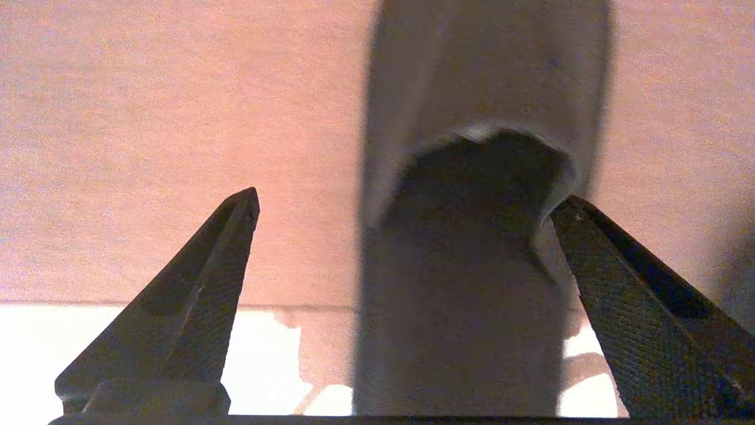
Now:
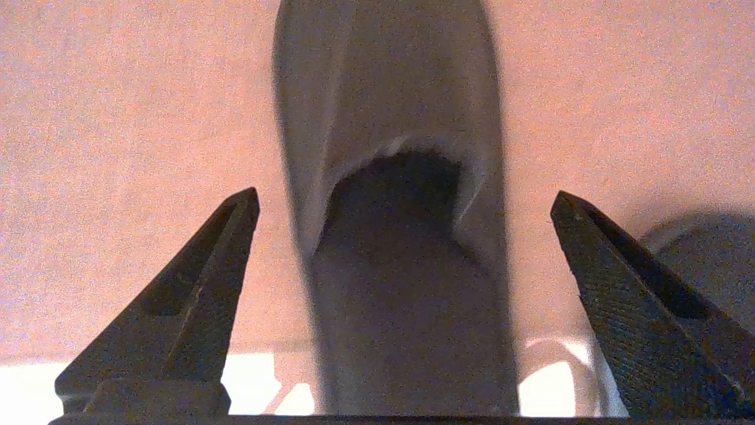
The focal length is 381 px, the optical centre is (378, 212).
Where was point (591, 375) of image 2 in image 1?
hidden
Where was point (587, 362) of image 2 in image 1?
hidden
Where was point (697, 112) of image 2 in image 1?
out of view
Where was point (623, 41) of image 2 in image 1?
out of view
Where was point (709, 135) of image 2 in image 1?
out of view
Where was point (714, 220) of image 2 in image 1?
out of view
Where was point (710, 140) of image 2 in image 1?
out of view
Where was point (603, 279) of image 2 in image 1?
on the gripper
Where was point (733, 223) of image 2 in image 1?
out of view
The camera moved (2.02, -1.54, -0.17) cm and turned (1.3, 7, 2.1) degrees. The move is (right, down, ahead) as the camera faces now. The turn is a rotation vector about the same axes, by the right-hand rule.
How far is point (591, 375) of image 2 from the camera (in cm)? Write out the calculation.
Match in image 1: hidden, so can't triangulate
Depth by eye ≈ 18.4 cm
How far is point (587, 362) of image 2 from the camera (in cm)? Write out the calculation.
Match in image 1: hidden, so can't triangulate
Depth by eye ≈ 18.4 cm
